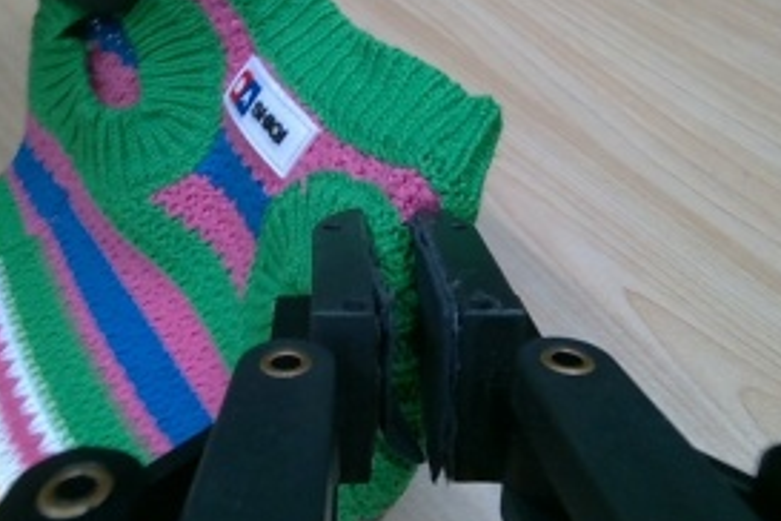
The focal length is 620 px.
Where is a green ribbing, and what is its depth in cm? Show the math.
Pixel: (75, 393)
Edges: (24, 345), (70, 321)
Span in the image = sqrt((70 - 24)^2 + (345 - 321)^2) = 52 px
True span ≈ 1.4 cm
Depth = focal length * true span / span in the image = 620 * 1.4 / 52 = 16.7 cm
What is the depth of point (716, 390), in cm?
17.0
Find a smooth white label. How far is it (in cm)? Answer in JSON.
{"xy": [276, 124], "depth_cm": 14.8}
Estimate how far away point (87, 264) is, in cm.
18.7
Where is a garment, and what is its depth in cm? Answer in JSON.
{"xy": [38, 324], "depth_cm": 17.9}
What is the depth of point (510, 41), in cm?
25.7
